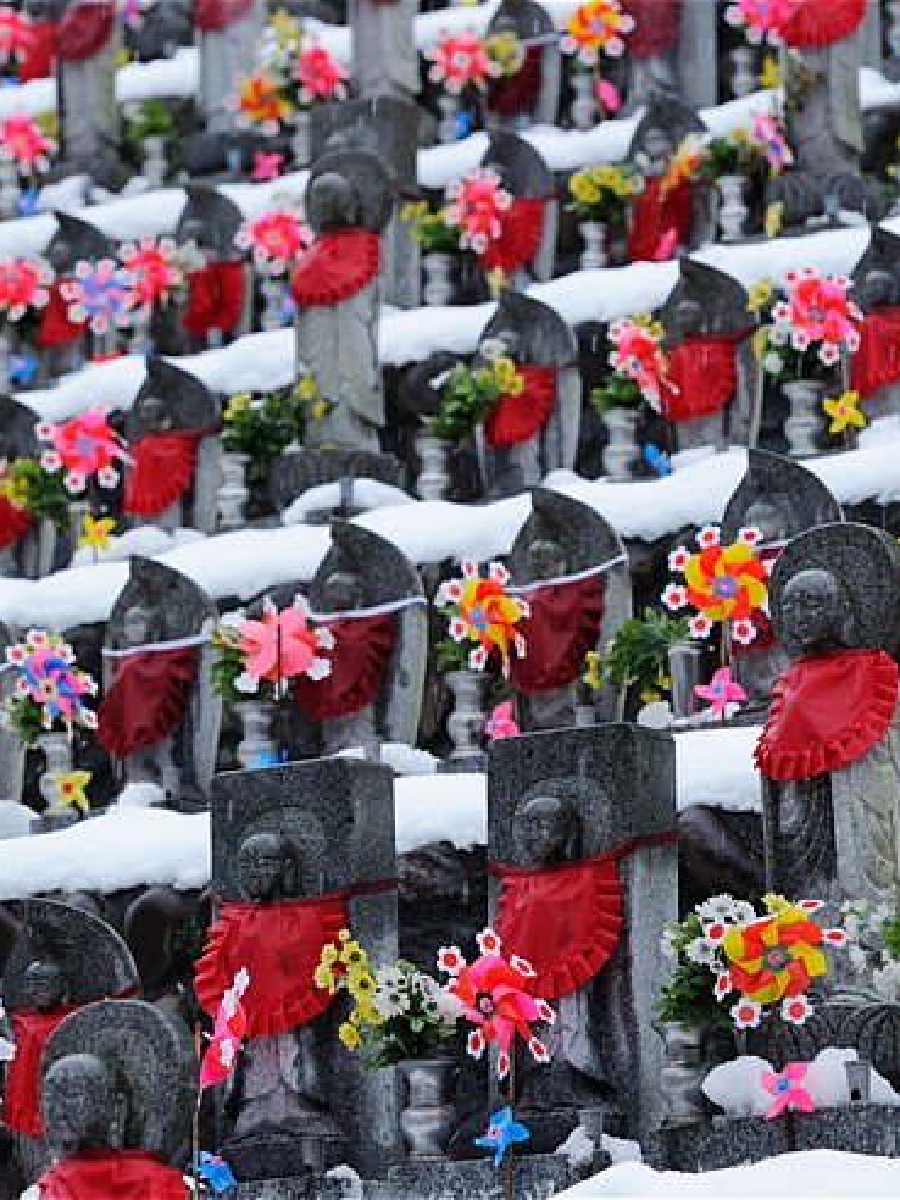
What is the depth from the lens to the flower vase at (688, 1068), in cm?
1388.3
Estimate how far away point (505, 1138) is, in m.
13.680
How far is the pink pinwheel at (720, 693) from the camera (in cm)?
1657.8
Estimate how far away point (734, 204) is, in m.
21.125
